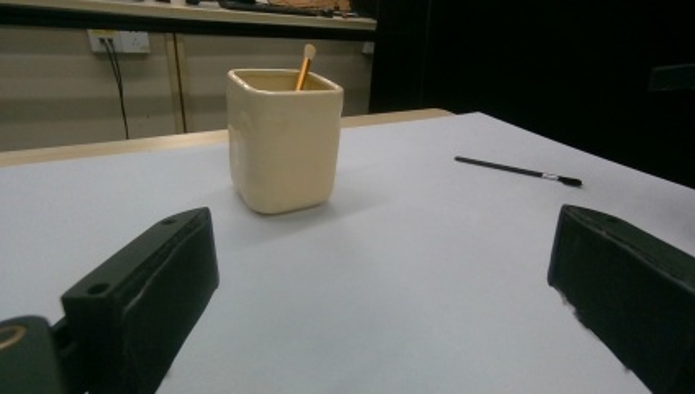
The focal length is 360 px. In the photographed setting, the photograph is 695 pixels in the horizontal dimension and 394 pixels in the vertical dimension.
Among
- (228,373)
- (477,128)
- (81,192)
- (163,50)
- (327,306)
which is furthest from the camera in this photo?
(163,50)

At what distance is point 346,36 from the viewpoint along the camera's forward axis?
4.180ft

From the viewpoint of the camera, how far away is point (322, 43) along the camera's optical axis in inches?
64.74

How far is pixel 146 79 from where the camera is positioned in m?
1.273

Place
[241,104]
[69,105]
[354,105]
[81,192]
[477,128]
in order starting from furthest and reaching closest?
[354,105], [69,105], [477,128], [81,192], [241,104]

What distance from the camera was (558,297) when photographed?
265mm

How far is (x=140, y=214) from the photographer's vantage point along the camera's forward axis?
0.971ft

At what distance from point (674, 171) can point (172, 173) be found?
3.351ft

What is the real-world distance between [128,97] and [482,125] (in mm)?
1220

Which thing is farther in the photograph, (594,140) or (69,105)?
(69,105)

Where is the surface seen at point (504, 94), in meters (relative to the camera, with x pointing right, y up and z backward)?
(0.520, 0.342, -1.184)

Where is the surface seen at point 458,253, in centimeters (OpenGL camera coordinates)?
(9.2, -4.7, -29.9)

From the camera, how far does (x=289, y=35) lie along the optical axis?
114.7cm

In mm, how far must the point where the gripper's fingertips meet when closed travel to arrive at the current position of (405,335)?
133

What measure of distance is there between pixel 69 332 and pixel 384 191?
0.337m

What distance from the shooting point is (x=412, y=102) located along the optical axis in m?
1.585

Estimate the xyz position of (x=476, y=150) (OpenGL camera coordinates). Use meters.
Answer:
(0.189, 0.069, -0.525)

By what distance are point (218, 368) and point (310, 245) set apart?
11.9cm

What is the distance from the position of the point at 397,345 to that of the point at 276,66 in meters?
1.544

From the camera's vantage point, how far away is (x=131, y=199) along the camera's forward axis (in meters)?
0.314

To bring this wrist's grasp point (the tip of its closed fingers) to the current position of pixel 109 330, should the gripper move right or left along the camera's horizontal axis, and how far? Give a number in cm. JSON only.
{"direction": "left", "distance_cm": 4.6}

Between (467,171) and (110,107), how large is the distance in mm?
1282

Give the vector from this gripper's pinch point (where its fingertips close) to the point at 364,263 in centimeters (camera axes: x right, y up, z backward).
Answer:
(0.3, -4.4, -16.0)

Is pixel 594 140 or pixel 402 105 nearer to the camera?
pixel 594 140

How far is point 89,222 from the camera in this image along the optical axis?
0.278m

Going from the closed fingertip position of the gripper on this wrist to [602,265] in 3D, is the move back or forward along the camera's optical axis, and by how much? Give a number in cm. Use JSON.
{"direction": "back", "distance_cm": 4.4}

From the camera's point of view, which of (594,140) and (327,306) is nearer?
(327,306)
